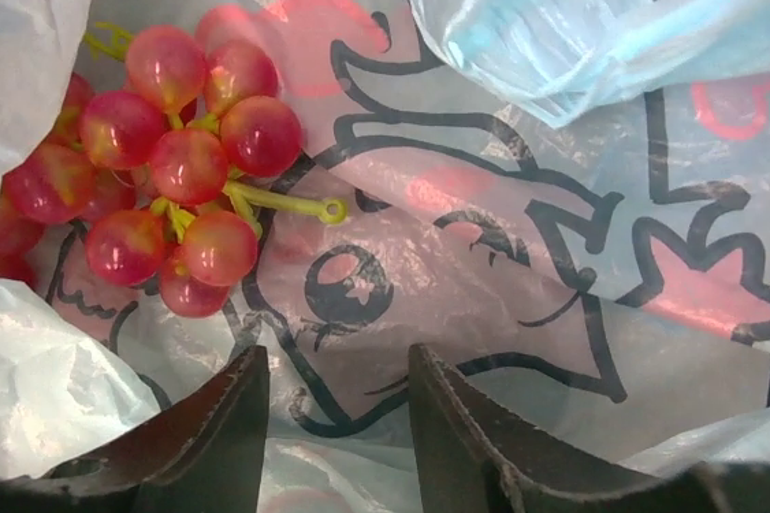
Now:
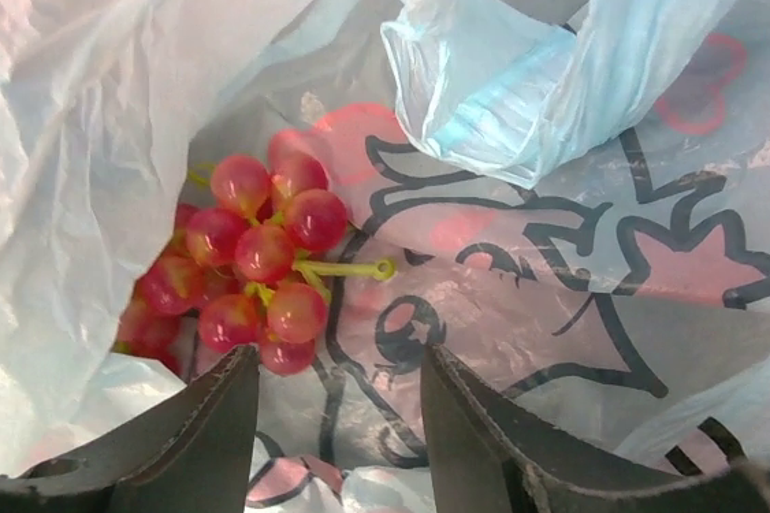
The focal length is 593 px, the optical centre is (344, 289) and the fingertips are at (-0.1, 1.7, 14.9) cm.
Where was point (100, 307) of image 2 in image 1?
out of view
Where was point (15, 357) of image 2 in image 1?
out of view
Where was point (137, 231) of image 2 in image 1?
[16, 105]
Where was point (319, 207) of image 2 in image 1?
[272, 122]
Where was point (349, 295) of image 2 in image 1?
[277, 230]
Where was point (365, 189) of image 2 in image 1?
[327, 109]
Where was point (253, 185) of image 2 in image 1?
[186, 73]
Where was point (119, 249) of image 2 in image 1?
out of view
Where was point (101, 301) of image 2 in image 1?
out of view
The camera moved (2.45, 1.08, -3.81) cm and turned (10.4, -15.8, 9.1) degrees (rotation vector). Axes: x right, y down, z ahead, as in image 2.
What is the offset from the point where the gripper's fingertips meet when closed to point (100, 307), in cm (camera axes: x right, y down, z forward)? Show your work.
Same point in image 1: out of view, so can't triangulate
Estimated depth ≈ 14.8 cm
Right of the camera = (x - centre x) * depth / focal length = (100 - 344) * 14.8 / 593 = -6.1 cm
Down from the camera = (y - centre y) * depth / focal length = (307 - 289) * 14.8 / 593 = 0.4 cm
Offset = (right, down, depth) - fingertips = (-6.1, 0.4, 14.8) - (-0.1, 1.7, 14.9) = (-6.0, -1.3, -0.1) cm
Between the fingers? no
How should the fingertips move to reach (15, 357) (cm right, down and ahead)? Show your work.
Same point in image 1: out of view, so can't triangulate
Estimated depth ≈ 13.7 cm
Right of the camera = (x - centre x) * depth / focal length = (15 - 344) * 13.7 / 593 = -7.6 cm
Down from the camera = (y - centre y) * depth / focal length = (357 - 289) * 13.7 / 593 = 1.6 cm
Offset = (right, down, depth) - fingertips = (-7.6, 1.6, 13.7) - (-0.1, 1.7, 14.9) = (-7.5, -0.1, -1.2) cm
Between the fingers? no
